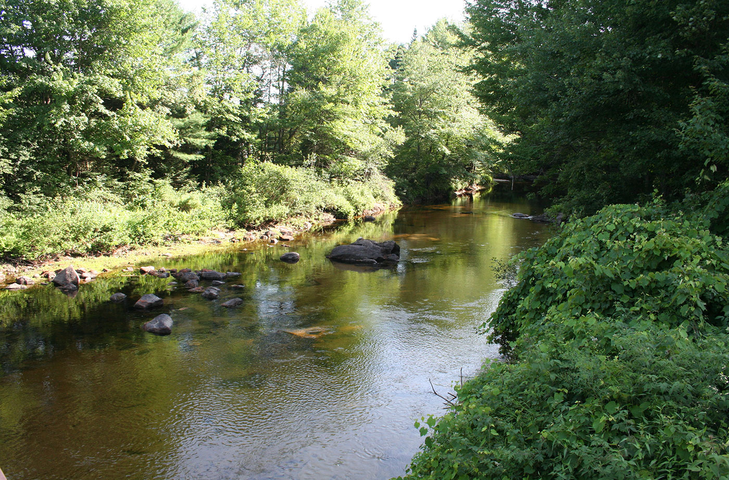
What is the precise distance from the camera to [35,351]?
28.5 feet

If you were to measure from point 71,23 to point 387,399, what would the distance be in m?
19.9

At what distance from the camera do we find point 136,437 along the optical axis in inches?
240

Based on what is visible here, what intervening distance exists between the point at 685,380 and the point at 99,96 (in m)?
22.5

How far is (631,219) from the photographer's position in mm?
5418

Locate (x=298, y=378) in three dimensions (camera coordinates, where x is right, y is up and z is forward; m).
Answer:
(-1.11, -2.32, 7.67)

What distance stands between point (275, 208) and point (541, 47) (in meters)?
15.4

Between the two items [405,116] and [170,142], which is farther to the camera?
[405,116]

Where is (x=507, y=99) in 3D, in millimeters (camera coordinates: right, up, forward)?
(5679, 5596, 18156)

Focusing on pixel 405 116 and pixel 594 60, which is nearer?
pixel 594 60

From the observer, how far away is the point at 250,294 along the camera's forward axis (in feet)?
41.2

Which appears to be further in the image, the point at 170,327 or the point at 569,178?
the point at 569,178

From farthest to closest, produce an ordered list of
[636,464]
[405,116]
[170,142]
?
[405,116], [170,142], [636,464]

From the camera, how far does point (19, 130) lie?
670 inches

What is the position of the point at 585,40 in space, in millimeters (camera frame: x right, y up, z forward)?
(4565, 4124, 9438)

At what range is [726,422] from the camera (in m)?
3.04

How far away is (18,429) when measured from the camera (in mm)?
6188

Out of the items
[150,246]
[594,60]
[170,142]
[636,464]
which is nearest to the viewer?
[636,464]

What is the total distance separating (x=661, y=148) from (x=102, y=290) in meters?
13.8

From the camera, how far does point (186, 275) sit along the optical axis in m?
13.8

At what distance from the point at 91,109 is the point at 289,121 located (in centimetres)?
1259

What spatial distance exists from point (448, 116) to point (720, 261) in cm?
3306

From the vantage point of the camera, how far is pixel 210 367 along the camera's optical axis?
8.05 m
